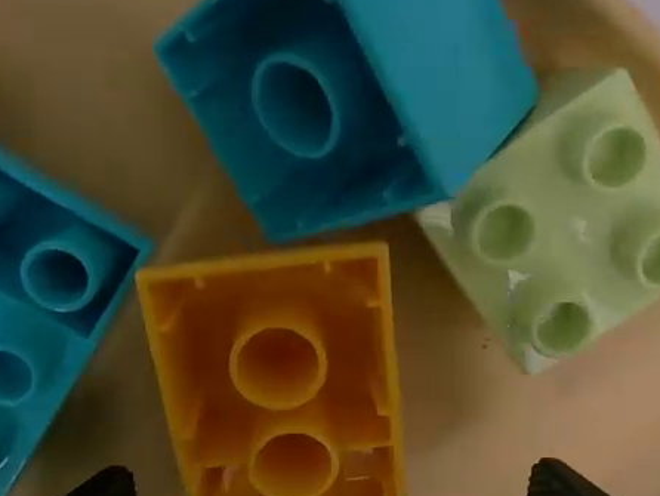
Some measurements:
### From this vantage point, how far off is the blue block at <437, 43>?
About 6.6 cm.

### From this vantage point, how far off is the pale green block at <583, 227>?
About 7.5 cm.

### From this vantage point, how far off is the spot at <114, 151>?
About 9.1 cm.

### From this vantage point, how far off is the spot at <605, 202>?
About 7.5 cm.

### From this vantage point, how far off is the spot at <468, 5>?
About 6.9 cm.

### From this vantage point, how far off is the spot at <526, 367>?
About 8.2 cm.

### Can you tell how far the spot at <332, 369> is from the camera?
About 8.5 cm.

